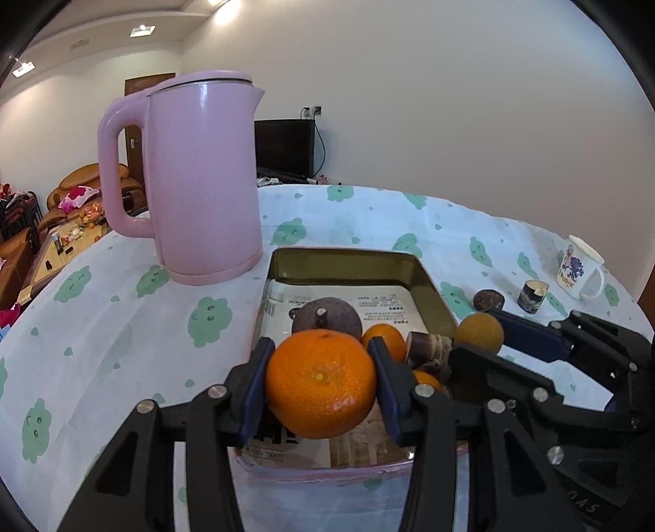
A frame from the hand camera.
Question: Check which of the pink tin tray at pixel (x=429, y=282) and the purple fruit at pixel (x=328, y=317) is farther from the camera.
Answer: I'd go with the pink tin tray.

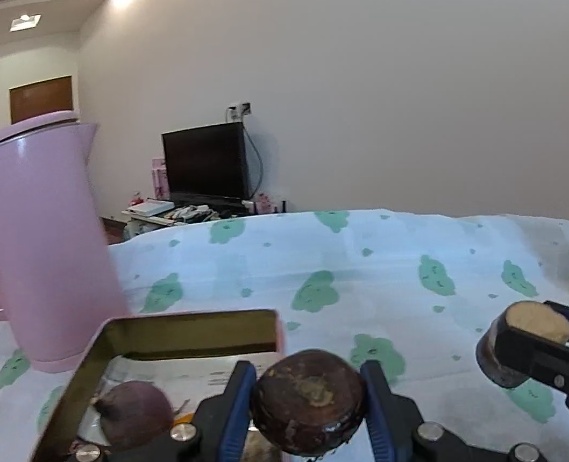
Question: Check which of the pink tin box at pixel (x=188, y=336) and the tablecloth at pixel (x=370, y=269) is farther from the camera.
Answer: I'd go with the tablecloth.

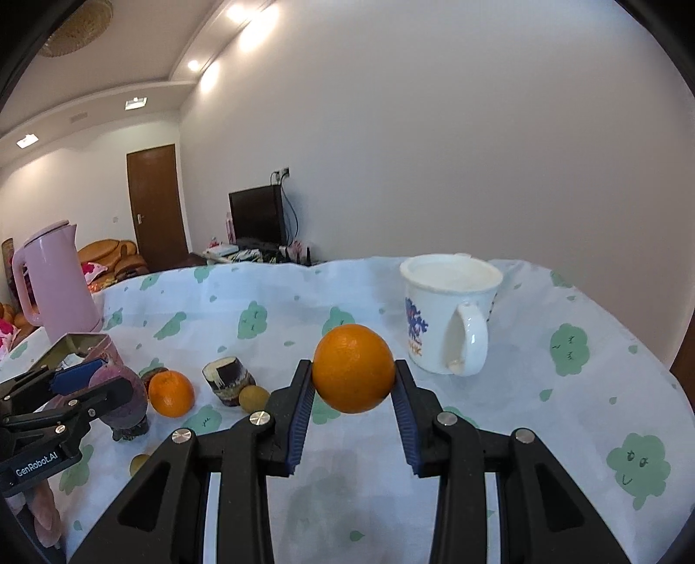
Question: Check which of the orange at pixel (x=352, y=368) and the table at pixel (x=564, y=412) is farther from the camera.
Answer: I'd go with the table.

